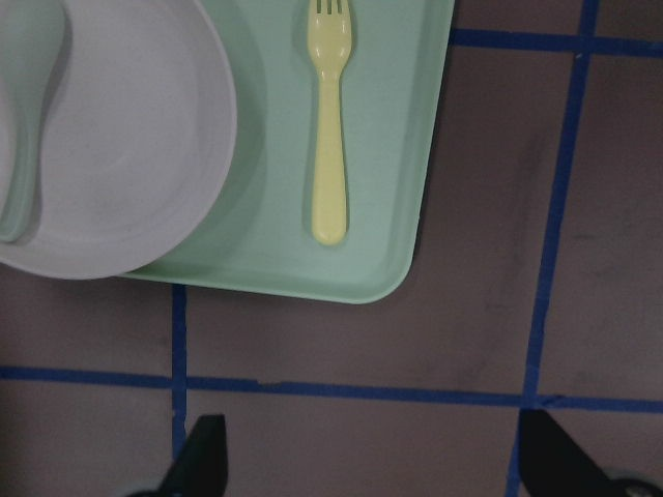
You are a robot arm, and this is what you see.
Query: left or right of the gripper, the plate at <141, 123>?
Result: Left, judging by the image.
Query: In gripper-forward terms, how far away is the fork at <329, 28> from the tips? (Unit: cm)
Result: Close to 13.6 centimeters.
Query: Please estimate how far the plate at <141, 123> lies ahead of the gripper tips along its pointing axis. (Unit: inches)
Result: Approximately 5.7 inches.
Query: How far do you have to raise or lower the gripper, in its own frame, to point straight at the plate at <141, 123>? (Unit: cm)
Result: In the gripper's own frame, the vertical correction needed to align with the plate at <141, 123> is 12.1 centimeters up.
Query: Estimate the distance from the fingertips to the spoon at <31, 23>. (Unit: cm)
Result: The spoon at <31, 23> is 28.4 centimeters away.
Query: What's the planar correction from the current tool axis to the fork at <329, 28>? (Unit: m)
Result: The in-plane displacement from the gripper axis to the fork at <329, 28> amounts to 0.015 meters to the left and 0.173 meters up.
